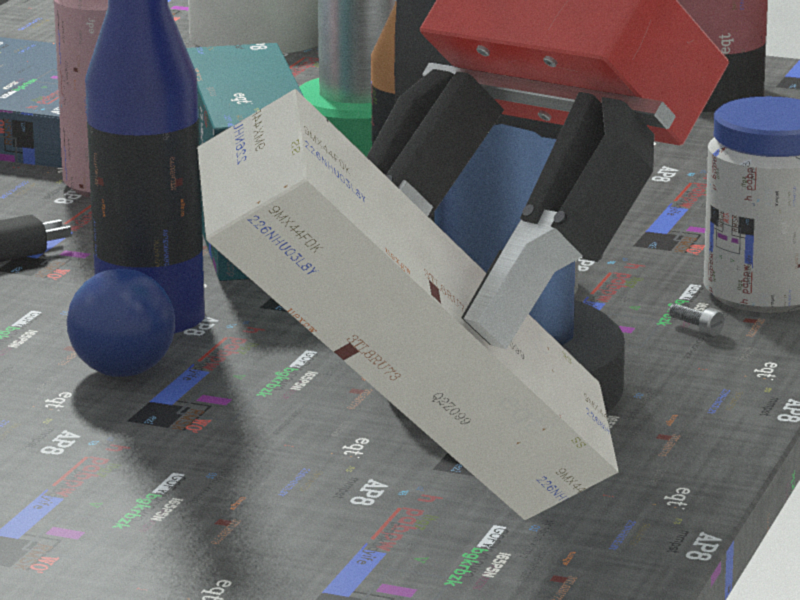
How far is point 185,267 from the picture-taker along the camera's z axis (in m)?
1.581

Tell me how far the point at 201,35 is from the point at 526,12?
1.081 m

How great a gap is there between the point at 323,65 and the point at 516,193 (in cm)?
45.0

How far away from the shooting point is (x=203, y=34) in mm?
2090

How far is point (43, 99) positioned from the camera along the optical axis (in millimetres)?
1871

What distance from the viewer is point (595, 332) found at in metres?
1.494

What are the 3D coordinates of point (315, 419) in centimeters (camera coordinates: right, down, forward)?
(-4.3, 6.1, 148.0)

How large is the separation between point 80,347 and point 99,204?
0.313ft

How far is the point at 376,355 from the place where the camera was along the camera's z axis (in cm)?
100.2

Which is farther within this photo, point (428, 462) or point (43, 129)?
point (43, 129)

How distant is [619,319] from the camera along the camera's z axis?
5.262 ft

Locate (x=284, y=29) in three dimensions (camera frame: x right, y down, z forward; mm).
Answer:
(-82, -192, 2074)

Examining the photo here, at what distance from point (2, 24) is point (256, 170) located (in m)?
1.236

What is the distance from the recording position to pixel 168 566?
1328mm

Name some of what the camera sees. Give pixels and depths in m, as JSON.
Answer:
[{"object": "box", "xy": [400, 304], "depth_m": 0.984}]

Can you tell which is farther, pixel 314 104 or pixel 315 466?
pixel 314 104

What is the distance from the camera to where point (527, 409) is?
1.031 meters
